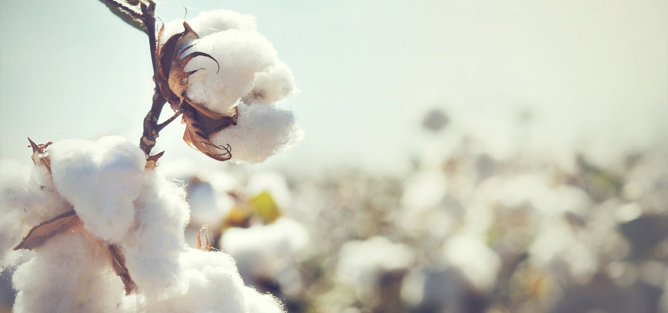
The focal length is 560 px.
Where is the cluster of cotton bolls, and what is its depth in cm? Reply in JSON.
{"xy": [238, 84], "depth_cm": 24.0}
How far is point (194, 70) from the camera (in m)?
0.238
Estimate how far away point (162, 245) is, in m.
0.227
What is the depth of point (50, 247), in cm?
23.8
